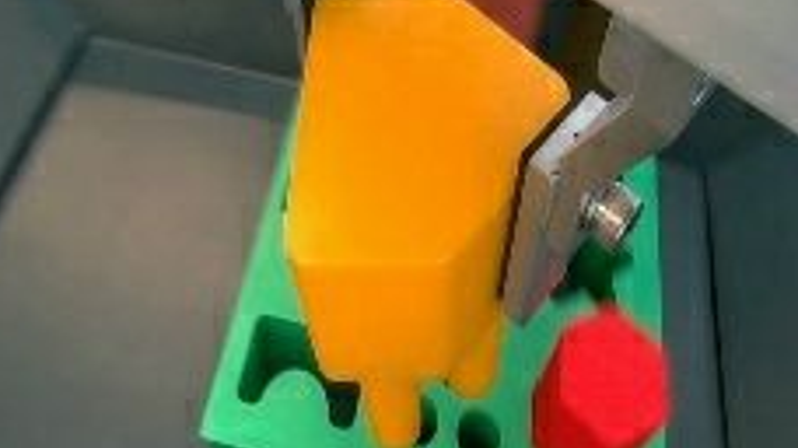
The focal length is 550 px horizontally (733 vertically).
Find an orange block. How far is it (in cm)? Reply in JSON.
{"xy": [421, 110], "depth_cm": 11.8}
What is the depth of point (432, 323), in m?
0.119
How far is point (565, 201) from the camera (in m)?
0.112
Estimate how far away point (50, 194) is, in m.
0.380
